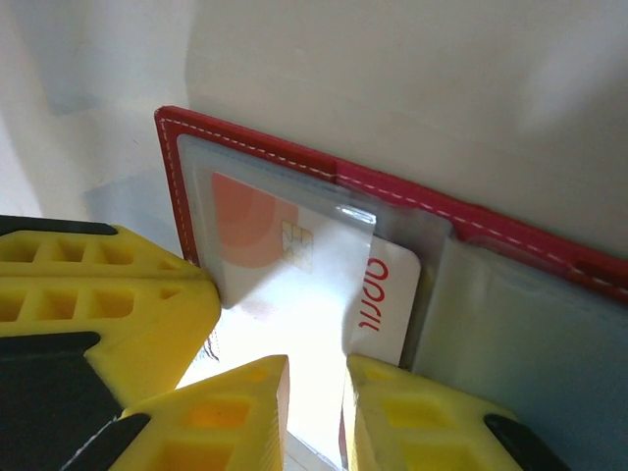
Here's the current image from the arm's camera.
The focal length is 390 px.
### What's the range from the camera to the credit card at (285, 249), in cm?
8.9 centimetres

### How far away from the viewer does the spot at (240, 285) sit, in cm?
10.8 centimetres

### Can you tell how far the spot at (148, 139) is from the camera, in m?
0.126 metres

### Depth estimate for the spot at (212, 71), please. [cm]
9.1 centimetres

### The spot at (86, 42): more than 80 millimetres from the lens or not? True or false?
true

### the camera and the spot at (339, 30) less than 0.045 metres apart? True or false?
false

